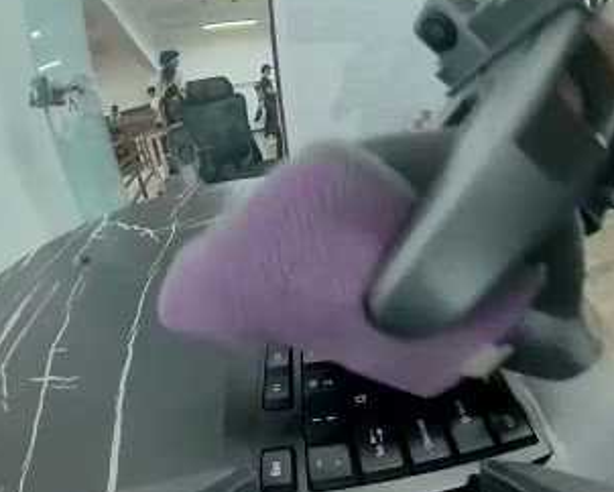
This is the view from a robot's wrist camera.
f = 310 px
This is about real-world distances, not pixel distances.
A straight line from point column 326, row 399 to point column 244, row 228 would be 7.7 cm long.
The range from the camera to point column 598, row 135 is 7.6 cm.
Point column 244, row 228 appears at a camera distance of 10.8 cm.
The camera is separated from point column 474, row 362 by 9.8 cm.
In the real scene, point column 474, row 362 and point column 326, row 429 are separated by 6.5 cm, point to point.
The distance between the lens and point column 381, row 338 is 10.2 cm.
